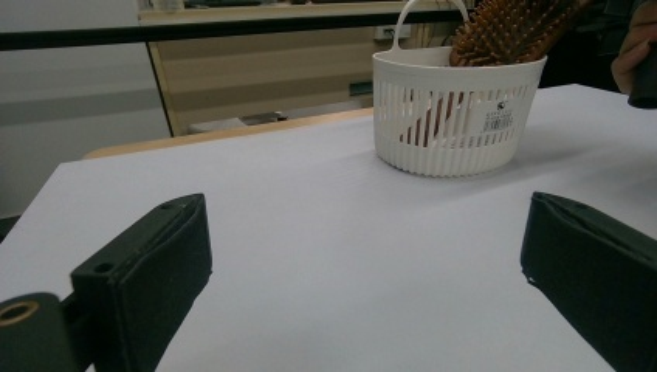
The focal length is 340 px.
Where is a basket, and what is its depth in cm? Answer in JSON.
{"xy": [453, 117], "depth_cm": 28.5}
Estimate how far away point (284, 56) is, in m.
1.40
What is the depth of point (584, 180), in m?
0.30
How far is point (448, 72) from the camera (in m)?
0.27
